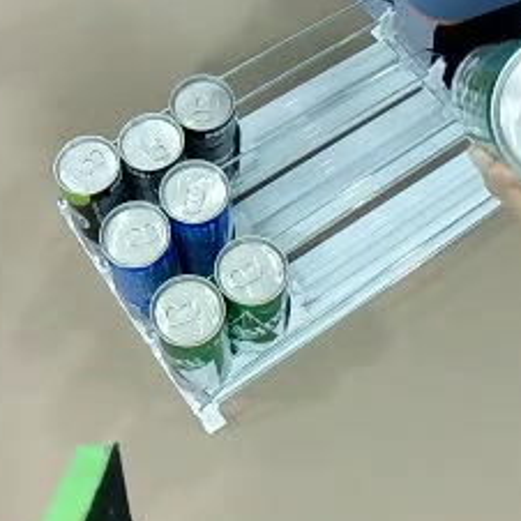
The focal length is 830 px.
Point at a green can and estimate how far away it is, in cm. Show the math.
Position in the image: (250, 266)
Opposite edges: (227, 298), (286, 284)
Size in the image = sqrt((286 - 227)**2 + (298 - 284)**2) = 61 px
Physical size ~ 4.1 cm
Distance = focal length * physical size / size in the image = 830 * 4.1 / 61 = 55.8 cm
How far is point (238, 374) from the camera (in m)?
0.678
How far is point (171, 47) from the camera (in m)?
0.816
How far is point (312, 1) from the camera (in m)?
0.849
